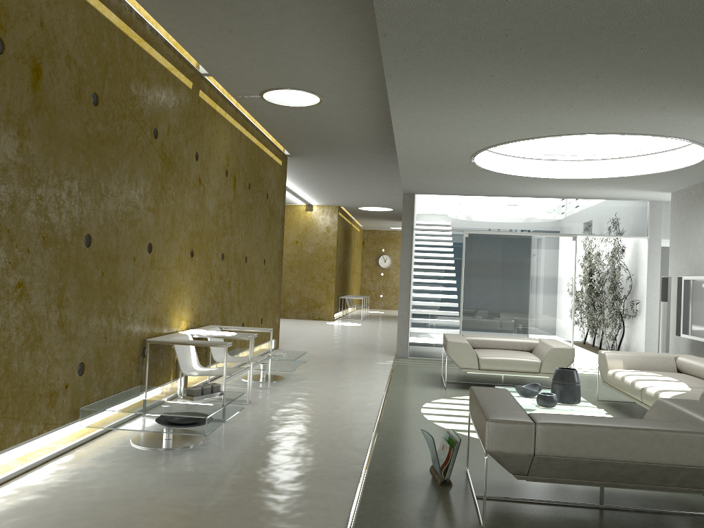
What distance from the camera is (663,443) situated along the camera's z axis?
3041mm

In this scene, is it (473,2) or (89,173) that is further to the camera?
(89,173)

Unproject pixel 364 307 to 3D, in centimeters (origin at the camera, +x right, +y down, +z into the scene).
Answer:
(37, 134, 1868)

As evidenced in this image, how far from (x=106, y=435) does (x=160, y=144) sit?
8.18ft

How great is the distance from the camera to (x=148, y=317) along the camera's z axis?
5318mm

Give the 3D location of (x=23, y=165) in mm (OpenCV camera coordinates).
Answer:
(-1917, -575, 3553)

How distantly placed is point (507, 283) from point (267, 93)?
196 inches

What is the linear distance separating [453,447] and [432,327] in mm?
6178

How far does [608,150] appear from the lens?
295 inches

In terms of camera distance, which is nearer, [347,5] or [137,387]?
[347,5]

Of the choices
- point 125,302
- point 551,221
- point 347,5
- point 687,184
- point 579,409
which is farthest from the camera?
point 551,221

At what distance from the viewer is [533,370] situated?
7.10 meters

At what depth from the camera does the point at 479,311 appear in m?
9.87

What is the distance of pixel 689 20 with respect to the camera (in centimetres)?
321

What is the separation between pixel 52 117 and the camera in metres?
3.82

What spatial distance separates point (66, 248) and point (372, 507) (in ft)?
8.38

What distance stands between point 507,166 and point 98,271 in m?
5.31

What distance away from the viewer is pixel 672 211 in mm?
8770

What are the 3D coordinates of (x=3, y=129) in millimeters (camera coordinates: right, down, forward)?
(-1929, -743, 3371)

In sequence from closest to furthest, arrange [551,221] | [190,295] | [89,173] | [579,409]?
[89,173], [579,409], [190,295], [551,221]

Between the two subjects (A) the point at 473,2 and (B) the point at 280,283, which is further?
(B) the point at 280,283

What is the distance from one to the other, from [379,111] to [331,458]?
14.8ft

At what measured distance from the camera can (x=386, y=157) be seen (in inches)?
402
